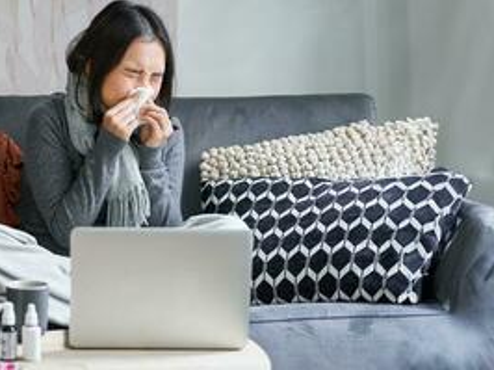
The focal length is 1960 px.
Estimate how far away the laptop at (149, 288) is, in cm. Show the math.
Endpoints: (70, 285), (251, 285)
Real size ≈ 30.8 cm
Size in pixels = 251 - 70 = 181 px
Depth = focal length × real size / size in pixels = 1960 × 30.8 / 181 = 333.5 cm
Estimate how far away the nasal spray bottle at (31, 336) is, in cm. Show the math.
Endpoints: (32, 303), (31, 362)
Real size ≈ 9.8 cm
Size in pixels = √((32 - 31)² + (362 - 303)²) = 59 px
Depth = focal length × real size / size in pixels = 1960 × 9.8 / 59 = 325.6 cm
